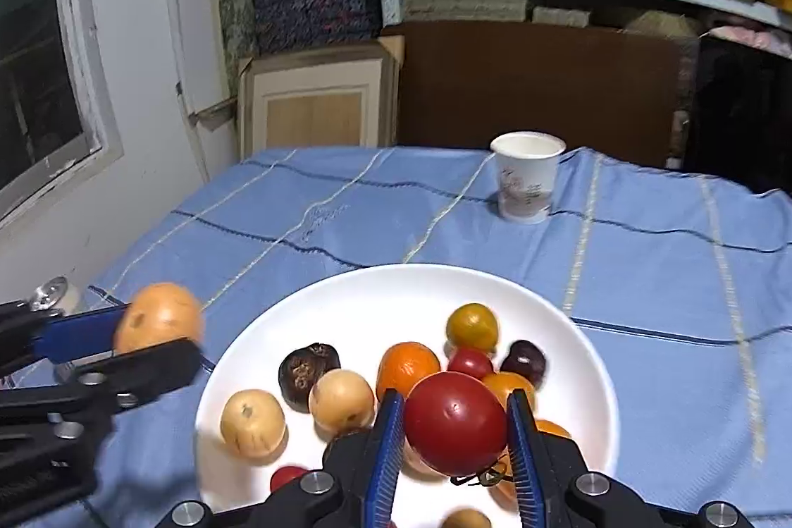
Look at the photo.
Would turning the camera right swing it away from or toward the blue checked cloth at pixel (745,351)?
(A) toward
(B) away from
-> (A) toward
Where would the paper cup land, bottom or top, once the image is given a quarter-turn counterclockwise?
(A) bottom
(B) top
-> (B) top
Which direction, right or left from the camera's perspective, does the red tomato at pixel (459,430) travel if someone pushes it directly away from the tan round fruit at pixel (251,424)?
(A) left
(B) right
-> (B) right
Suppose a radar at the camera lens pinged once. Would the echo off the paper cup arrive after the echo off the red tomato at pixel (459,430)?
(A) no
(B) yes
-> (B) yes
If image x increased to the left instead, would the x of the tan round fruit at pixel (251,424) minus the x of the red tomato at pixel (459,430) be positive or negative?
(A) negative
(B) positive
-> (B) positive
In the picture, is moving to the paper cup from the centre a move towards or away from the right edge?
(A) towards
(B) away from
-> (A) towards
